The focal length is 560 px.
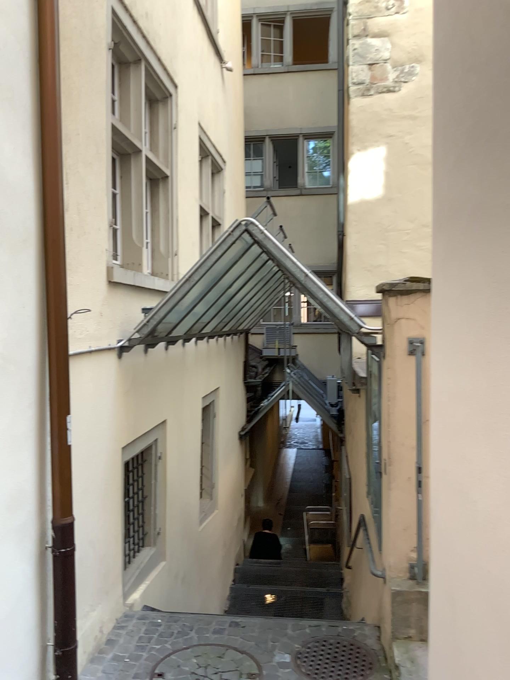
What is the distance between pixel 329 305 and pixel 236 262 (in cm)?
88

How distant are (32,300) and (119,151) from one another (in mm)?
1963

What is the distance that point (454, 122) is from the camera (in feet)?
5.54

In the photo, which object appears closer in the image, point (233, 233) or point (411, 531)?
point (411, 531)

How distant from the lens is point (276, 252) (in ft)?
12.5

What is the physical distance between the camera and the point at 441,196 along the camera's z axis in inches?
72.6

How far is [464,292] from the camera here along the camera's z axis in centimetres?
156

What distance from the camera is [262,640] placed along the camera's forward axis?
12.1ft

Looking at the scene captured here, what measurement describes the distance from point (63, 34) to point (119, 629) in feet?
11.9

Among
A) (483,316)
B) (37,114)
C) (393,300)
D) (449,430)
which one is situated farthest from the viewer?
(393,300)

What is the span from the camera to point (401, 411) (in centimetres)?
338

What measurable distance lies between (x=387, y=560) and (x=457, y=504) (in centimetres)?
203

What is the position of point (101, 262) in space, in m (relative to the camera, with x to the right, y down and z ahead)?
(-1.01, -0.49, 3.69)

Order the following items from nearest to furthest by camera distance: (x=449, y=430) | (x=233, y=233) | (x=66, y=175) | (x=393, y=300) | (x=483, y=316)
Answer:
(x=483, y=316) → (x=449, y=430) → (x=66, y=175) → (x=393, y=300) → (x=233, y=233)

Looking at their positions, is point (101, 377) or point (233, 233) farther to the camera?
point (233, 233)

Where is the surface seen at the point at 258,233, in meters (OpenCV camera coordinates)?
(0.01, -0.71, 3.86)

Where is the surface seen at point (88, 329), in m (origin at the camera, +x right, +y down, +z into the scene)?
(-1.04, -0.05, 3.47)

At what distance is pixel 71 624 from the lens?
2.94 m

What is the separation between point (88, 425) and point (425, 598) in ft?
7.29

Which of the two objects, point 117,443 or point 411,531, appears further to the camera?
point 117,443

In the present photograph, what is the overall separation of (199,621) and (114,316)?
7.21 ft

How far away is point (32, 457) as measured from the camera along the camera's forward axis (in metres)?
2.61

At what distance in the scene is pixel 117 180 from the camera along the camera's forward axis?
4059 millimetres
